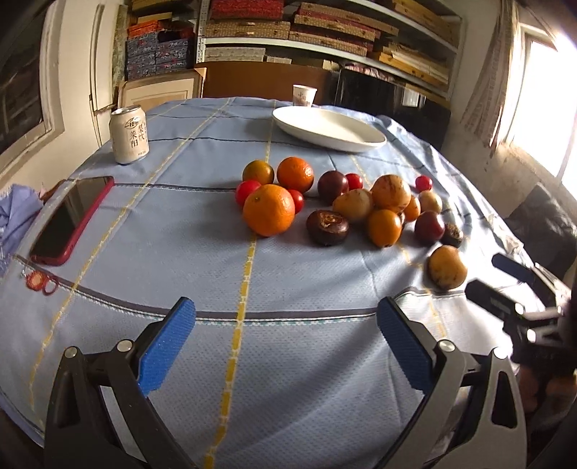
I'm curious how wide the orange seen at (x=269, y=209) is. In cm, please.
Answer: 4.6 centimetres.
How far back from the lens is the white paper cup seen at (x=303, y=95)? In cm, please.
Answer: 55.5 centimetres.
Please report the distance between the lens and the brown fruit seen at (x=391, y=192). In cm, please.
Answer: 20.5 centimetres.
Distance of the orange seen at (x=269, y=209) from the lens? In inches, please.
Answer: 7.3 inches.
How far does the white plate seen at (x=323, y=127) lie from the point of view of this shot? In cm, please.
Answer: 48.8 centimetres.
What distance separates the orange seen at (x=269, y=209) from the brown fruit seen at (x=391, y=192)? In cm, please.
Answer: 12.5 centimetres.
